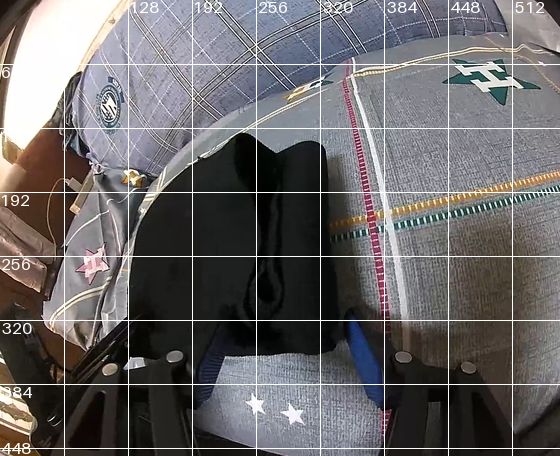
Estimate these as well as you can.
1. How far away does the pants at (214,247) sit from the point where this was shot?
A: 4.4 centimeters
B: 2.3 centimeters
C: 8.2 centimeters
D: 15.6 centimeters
D
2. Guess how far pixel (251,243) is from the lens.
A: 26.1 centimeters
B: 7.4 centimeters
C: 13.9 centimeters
C
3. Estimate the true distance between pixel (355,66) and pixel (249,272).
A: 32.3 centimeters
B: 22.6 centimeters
A
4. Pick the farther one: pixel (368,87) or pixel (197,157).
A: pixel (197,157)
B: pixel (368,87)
A
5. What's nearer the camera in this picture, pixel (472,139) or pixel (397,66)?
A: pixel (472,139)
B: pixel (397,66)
A
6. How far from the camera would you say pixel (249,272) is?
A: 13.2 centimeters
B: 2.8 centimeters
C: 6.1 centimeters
A
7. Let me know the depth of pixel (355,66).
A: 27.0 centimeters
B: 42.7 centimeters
A
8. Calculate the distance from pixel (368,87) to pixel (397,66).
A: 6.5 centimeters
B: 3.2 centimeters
A
